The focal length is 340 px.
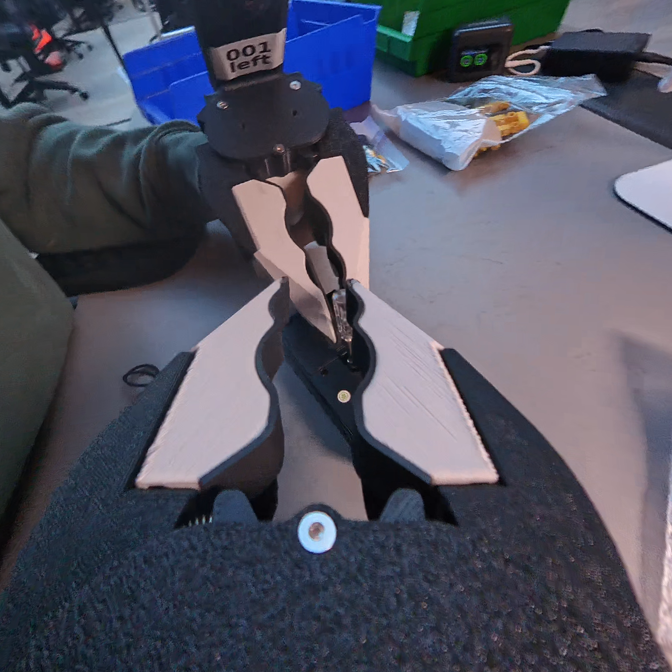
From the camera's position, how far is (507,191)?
0.319 metres

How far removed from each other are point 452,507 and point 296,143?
186mm

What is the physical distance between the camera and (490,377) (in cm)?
21.6

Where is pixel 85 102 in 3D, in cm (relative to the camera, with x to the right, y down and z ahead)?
(-229.4, -214.3, 282.2)

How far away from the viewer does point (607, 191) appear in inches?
11.89

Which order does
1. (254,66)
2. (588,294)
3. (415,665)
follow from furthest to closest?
(588,294), (254,66), (415,665)

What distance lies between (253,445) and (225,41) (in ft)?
0.608

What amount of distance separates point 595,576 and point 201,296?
0.288 metres

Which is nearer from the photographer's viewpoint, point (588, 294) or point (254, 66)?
point (254, 66)

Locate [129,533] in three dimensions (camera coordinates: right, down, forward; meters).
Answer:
(-0.034, 0.032, 0.056)

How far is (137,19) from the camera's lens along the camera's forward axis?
12.098ft

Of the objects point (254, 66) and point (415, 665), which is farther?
point (254, 66)

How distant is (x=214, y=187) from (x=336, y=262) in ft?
0.258

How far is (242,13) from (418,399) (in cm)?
17.6

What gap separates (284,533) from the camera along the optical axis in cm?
5.3

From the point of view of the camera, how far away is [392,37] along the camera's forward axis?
0.483 m

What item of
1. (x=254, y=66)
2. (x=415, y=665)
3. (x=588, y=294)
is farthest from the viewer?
(x=588, y=294)

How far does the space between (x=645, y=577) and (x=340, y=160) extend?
9.55 inches

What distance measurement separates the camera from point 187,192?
266 millimetres

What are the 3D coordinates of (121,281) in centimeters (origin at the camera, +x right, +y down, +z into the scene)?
(-19.8, -5.2, 29.6)

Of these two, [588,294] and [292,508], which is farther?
[588,294]

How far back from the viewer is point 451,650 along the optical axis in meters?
0.044

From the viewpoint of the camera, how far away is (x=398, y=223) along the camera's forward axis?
1.017 feet
